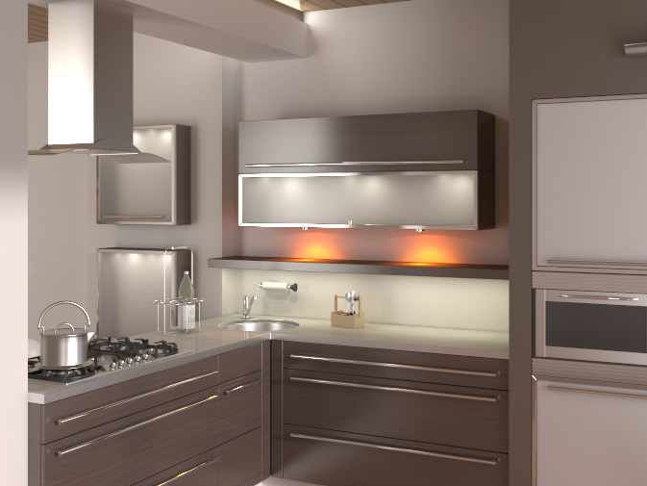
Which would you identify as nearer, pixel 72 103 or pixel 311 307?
pixel 72 103

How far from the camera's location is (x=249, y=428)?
14.2 feet

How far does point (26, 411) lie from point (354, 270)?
6.38 ft

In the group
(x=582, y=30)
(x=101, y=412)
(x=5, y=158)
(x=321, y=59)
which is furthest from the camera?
(x=321, y=59)

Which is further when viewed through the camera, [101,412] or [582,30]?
[582,30]

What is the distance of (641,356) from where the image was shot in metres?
3.62

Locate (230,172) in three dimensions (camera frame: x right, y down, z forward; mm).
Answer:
(-565, -426, 5155)

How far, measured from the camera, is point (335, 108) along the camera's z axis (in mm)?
4883

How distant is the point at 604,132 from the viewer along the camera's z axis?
12.0ft

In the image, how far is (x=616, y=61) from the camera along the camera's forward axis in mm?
3605

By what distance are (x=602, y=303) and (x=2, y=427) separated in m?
2.45

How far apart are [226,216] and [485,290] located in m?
1.62

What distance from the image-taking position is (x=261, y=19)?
14.7ft

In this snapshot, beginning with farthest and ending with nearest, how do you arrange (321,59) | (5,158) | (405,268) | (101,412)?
(321,59) → (405,268) → (101,412) → (5,158)

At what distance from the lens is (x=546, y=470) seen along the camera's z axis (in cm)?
384

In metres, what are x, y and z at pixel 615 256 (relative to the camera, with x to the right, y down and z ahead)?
(1.25, 0.06, 3.66)

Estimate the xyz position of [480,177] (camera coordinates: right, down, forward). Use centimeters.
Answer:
(78, -33, 423)

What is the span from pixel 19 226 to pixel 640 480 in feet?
8.93

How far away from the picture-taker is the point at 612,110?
363cm

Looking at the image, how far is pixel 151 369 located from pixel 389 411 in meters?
1.24

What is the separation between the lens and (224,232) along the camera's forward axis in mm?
5117

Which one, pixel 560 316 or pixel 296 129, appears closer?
pixel 560 316

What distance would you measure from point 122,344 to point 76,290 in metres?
1.90
